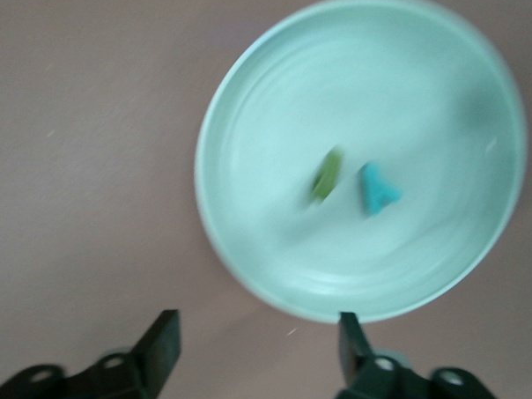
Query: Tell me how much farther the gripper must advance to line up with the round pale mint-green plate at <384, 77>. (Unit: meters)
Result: 0.062 m
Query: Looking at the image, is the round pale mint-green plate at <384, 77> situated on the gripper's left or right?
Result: right
